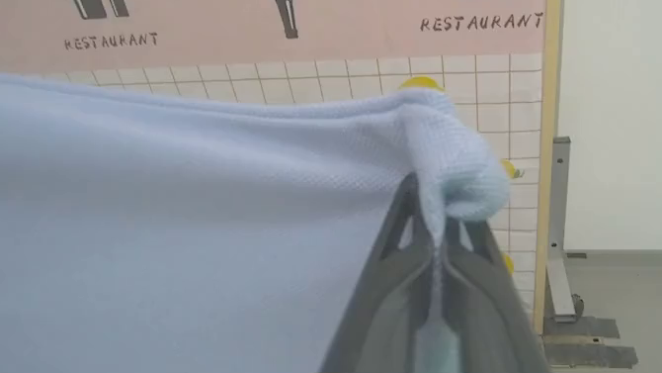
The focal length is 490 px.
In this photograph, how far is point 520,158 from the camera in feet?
2.227

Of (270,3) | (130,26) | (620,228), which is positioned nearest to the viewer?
(270,3)

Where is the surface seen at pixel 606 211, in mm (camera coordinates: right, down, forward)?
(526, 52, 867)

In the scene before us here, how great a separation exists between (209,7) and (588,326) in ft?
2.699

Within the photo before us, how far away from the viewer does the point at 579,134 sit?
793 millimetres

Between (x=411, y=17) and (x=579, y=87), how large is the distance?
13.47 inches

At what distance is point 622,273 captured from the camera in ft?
2.939

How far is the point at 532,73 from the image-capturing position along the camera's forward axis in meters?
0.602

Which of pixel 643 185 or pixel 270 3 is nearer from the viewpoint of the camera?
pixel 270 3

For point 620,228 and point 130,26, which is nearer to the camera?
point 130,26

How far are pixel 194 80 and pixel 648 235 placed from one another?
0.870 meters

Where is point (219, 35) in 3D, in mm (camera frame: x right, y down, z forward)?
(-156, -215, 709)

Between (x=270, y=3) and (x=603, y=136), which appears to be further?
(x=603, y=136)

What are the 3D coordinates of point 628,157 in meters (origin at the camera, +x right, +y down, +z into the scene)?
(0.529, -0.047, 0.790)

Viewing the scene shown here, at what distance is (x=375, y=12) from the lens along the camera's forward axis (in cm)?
62.1

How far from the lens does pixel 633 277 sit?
0.882 metres

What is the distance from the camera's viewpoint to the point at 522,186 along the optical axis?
706 mm

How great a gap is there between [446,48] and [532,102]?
140 mm

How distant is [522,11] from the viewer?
56.2 centimetres

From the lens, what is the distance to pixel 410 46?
2.074 feet

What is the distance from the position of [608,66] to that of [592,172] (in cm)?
21.0

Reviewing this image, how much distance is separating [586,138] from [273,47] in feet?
1.805

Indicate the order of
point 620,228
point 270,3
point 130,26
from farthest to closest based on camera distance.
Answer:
point 620,228, point 130,26, point 270,3
